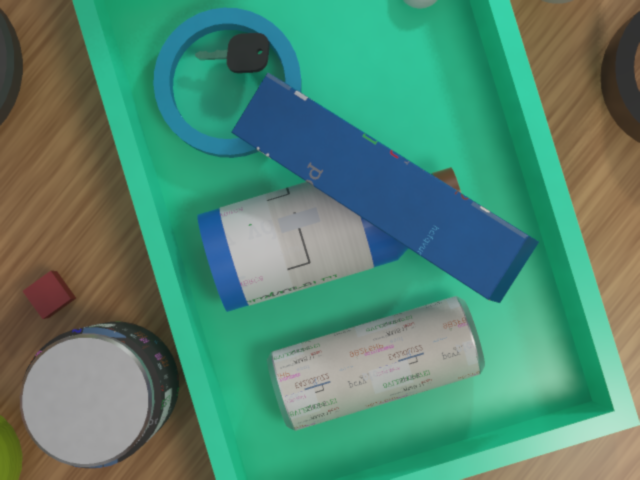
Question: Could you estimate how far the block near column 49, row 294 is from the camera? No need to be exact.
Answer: 925 millimeters.

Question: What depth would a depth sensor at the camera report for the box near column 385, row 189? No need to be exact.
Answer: 839 millimeters.

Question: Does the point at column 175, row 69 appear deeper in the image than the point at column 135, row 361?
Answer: Yes.

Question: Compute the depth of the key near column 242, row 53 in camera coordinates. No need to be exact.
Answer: 920 millimeters.

